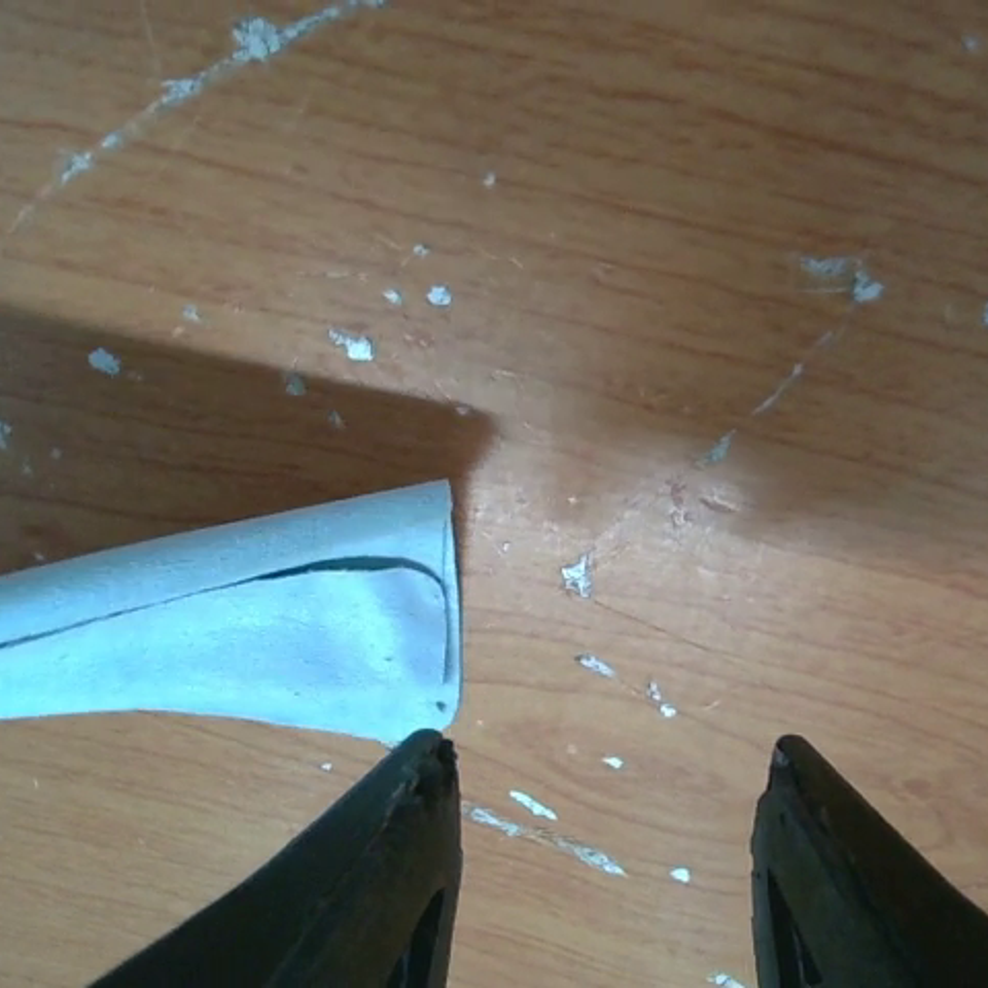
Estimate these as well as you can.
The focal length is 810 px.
Are the gripper fingertips closer than 10 centimetres to the pale blue soft cloth at pixel (313, 616)? Return JSON.
=> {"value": true}
